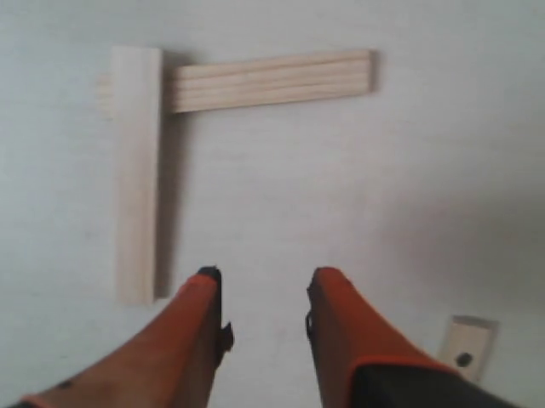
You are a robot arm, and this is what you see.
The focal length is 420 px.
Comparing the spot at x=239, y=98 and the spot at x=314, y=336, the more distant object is the spot at x=239, y=98.
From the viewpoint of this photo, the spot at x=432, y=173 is 19.0cm away.
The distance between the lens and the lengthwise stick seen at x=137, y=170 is 16.9cm.
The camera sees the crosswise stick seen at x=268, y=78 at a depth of 17.0cm.
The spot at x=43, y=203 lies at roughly 18.5cm from the camera.
